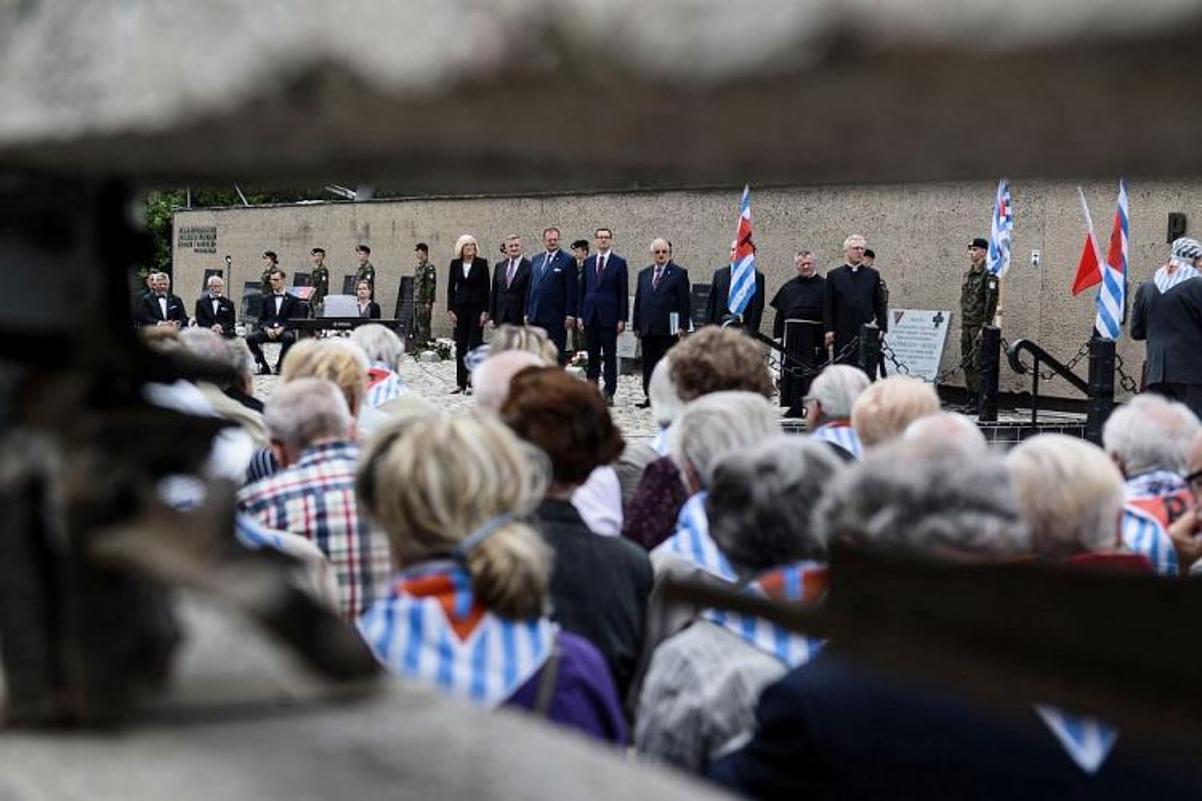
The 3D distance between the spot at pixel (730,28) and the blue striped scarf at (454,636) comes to 7.3 feet.
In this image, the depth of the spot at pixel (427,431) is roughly 16.6 feet.
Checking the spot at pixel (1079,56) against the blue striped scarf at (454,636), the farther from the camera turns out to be the blue striped scarf at (454,636).
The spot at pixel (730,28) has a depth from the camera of 9.9 feet.
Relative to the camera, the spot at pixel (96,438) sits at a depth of 11.8 feet.
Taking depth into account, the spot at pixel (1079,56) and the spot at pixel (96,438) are 5.3 feet apart.
